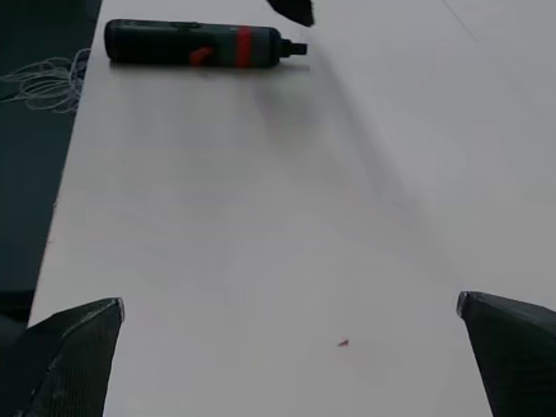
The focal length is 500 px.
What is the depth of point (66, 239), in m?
0.30
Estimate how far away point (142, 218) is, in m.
0.31
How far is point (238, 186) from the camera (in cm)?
33.6
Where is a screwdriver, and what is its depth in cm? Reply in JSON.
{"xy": [205, 43], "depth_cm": 41.3}
